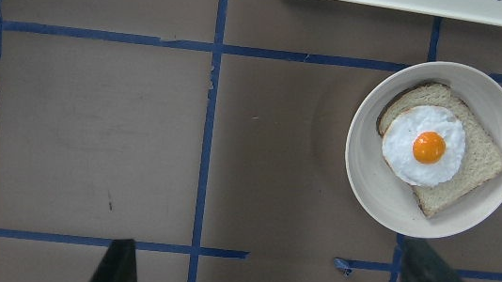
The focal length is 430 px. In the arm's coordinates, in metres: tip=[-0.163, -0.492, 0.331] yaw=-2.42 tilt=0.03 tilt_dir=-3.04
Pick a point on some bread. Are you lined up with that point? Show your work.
Bread: at (484, 162)
Where the gripper would land: (234, 108)
Gap right in the picture ≈ 0.278 m
Gap up in the picture ≈ -0.062 m
Picture right, in the arm's axes = (cos(yaw), sin(yaw)) = (cos(-2.42), sin(-2.42)) = (-0.751, -0.661)
Picture up, in the arm's axes = (-sin(yaw), cos(yaw)) = (0.661, -0.751)
Move = gap right × picture right + gap up × picture up = 0.278 × (-0.751, -0.661) + (-0.062) × (0.661, -0.751) = (-0.250, -0.137) m
Goal = tip + move = (-0.163, -0.492) + (-0.250, -0.137) = (-0.413, -0.629) m
Length of the move = √((-0.250)² + (-0.137)²) = 0.285 m
Lined up (within 0.02 m)? 0.285 ≥ 0.02, so no
